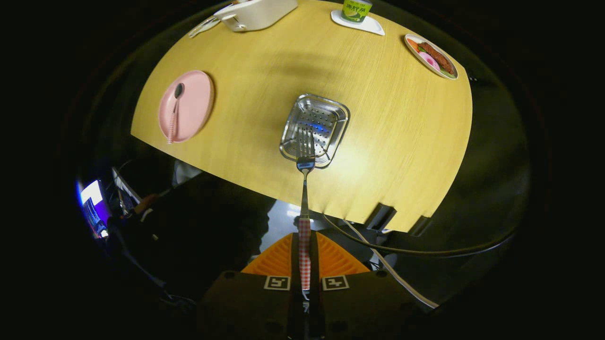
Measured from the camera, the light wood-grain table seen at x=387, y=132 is 27.1 cm away.
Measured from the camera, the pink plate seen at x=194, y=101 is 26.1 cm away.
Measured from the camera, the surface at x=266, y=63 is 23.4 cm away.
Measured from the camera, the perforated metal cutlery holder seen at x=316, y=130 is 27.0 cm away.
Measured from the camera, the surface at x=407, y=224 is 35.1 cm away.
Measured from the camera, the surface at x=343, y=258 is 9.1 cm away.
